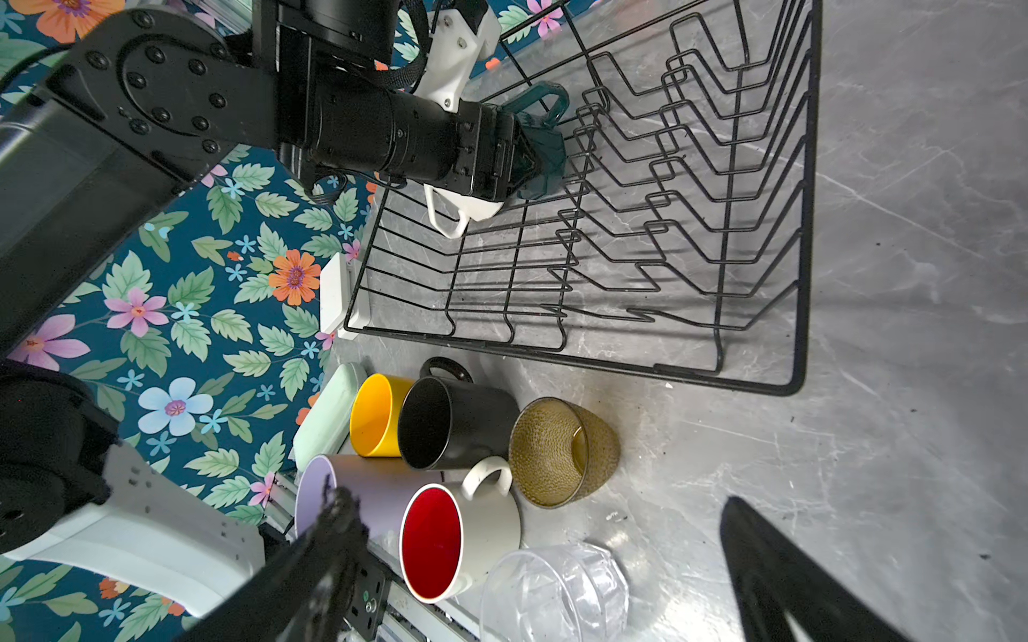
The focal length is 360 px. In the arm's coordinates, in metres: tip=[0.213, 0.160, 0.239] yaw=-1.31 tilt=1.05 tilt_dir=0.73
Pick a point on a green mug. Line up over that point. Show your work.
Green mug: at (548, 146)
Where the gripper would land: (729, 491)
Error right in the picture ≈ -0.086 m
Error up in the picture ≈ 0.292 m
Picture right, in the arm's axes = (cos(yaw), sin(yaw)) = (cos(-1.31), sin(-1.31)) = (0.258, -0.966)
Picture up, in the arm's axes = (-sin(yaw), cos(yaw)) = (0.966, 0.258)
Move = error right · picture right + error up · picture up = -0.086 · (0.258, -0.966) + 0.292 · (0.966, 0.258) = (0.260, 0.158) m
New position = tip + move = (0.213, 0.160) + (0.260, 0.158) = (0.473, 0.318) m
Length of the move = √(0.260² + 0.158²) = 0.304 m
Lined up before moving (within 0.02 m)? 0.304 ≥ 0.02, so no
